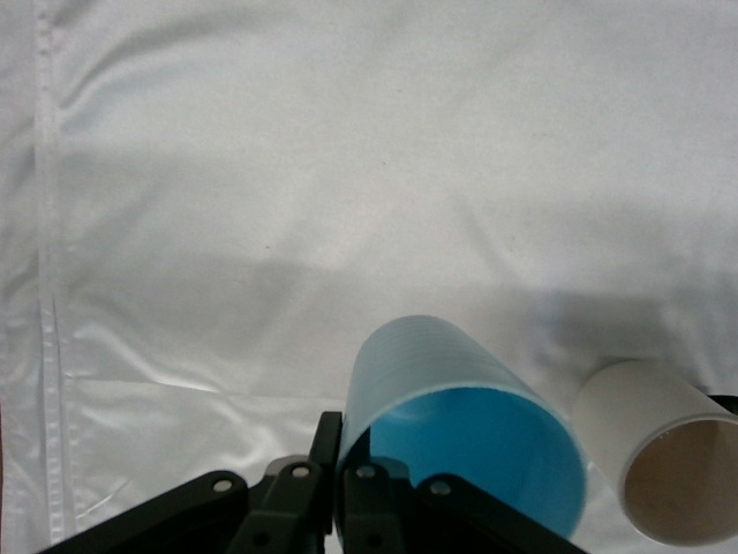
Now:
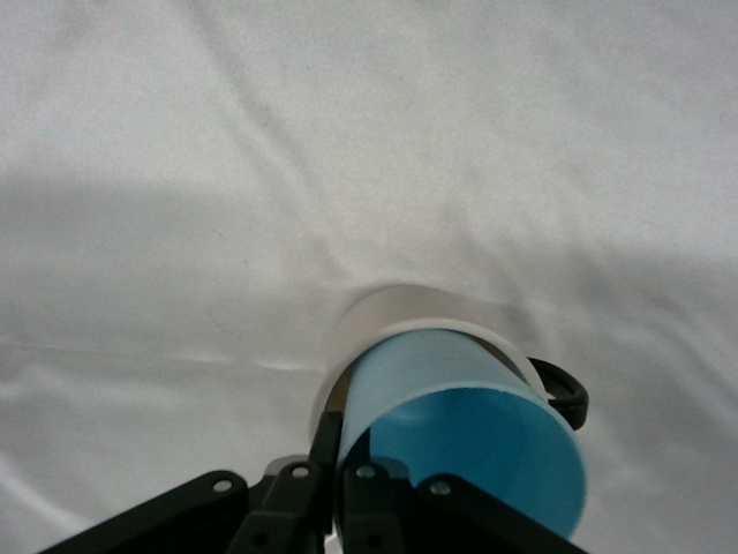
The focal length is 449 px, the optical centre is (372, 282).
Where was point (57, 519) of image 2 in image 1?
hidden
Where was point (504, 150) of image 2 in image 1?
[686, 266]
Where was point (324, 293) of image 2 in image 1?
[543, 367]
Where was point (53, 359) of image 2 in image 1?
hidden
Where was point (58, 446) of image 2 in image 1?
hidden
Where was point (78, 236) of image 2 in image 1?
[372, 329]
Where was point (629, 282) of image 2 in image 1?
out of view
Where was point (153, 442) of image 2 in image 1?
hidden
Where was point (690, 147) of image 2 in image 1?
out of view
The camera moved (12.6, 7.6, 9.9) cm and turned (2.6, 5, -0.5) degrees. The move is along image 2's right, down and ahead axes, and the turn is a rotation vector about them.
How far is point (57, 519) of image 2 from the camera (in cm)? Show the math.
In image 1: hidden, so can't triangulate
Estimated depth ≈ 26.9 cm
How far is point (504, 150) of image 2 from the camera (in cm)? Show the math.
In image 1: (686, 266)
Lens distortion: small
With the camera's turn undone = (686, 266) rotated by (-2.6, -5, 0.5) degrees = (631, 289)
Shift in y = 289 − 150 = 139 px
Pixels from centre = 289 − 282 = 7 px
Depth = (focal length × move down − pixels from centre × move ahead) / shift = (449 × 7.6 − 7 × 9.9) / 139 = (3412.4 − 69.3) / 139 = 3343.1 / 139 = 24.1 cm
